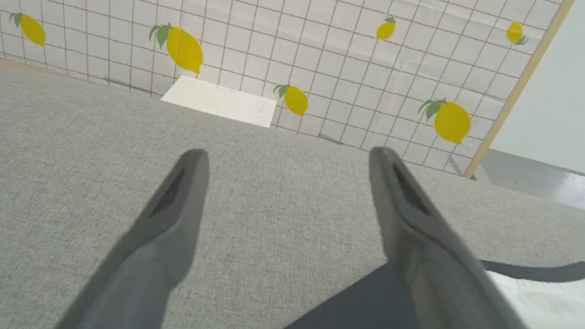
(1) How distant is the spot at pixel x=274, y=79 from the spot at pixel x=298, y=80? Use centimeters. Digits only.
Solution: 4.9
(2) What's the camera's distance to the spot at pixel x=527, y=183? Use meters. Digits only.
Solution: 1.081
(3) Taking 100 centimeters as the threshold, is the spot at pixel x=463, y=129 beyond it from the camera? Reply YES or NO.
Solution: NO
